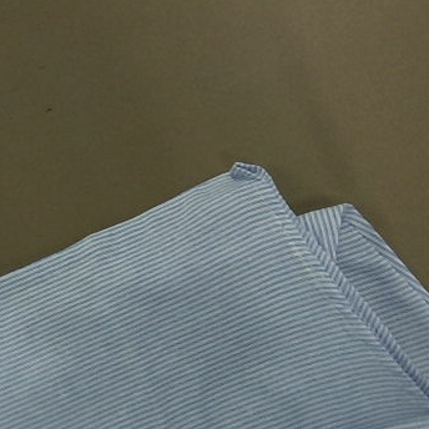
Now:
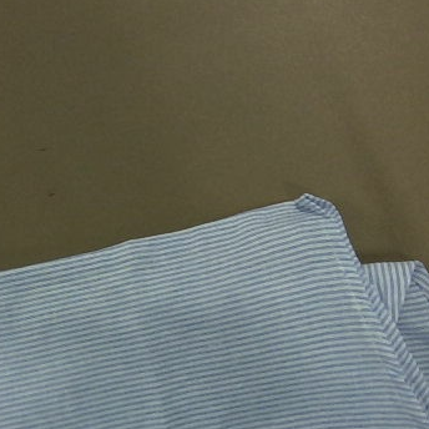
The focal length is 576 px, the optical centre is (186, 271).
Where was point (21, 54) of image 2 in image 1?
out of view
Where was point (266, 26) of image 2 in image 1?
out of view
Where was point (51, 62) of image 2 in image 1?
out of view
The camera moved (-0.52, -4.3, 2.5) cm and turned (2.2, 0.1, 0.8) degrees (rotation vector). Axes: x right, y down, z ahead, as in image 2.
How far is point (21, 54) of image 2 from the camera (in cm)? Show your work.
Same point in image 1: out of view, so can't triangulate
Depth by eye ~ 26.8 cm
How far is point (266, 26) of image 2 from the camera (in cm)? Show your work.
Same point in image 1: out of view, so can't triangulate
Depth by eye ~ 24.9 cm
